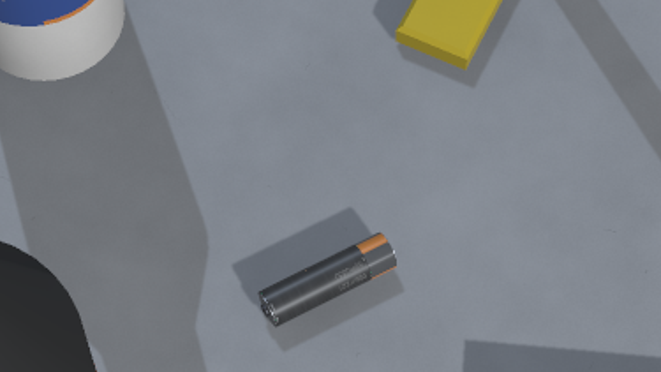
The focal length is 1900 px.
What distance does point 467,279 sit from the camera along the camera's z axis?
2.280ft

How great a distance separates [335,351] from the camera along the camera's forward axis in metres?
0.682

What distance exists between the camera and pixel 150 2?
29.45 inches

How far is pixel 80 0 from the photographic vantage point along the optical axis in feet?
2.275

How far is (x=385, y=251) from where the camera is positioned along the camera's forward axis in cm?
68.5

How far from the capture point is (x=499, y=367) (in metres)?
0.679
